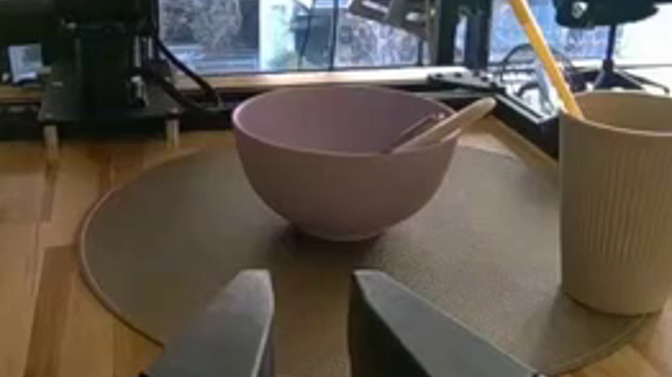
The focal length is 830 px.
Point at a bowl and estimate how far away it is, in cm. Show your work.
Pixel: (342, 185)
Edges: (242, 162), (450, 162)
Apparent size = 450 - 242 = 208 px
Real size ~ 12.6 cm
Depth = focal length * real size / apparent size = 830 * 12.6 / 208 = 50.3 cm
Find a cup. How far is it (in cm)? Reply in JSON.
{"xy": [645, 137], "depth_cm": 41.4}
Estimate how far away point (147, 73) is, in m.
0.77
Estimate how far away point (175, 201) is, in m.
0.60
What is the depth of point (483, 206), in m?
0.58
